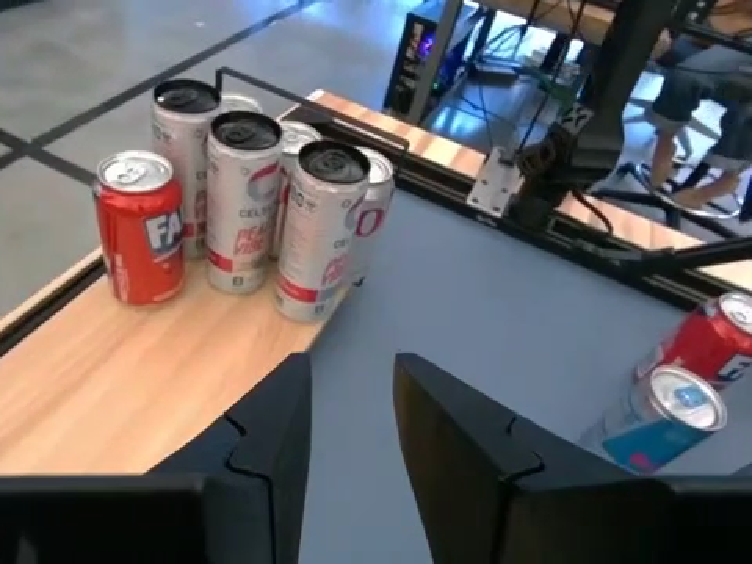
Q1. On a mirror-reversed display of this view, which side of the slim can at (243, 146) would the blue can at (668, 414) show up on, left or right?
A1. left

Q2. Once the picture is rotated 180 degrees, which would have the larger top-origin y pixel value, the blue can at (668, 414) or the red can at (138, 193)?
A2. the red can

Q3. If this photo were rotated 90 degrees counterclockwise, would the blue can at (668, 414) end up above or below the red can at (138, 193)?
A3. above

Q4. Which of the blue can at (668, 414) or the slim can at (243, 146) leaves more empty space between itself and the top of the image?
A4. the blue can

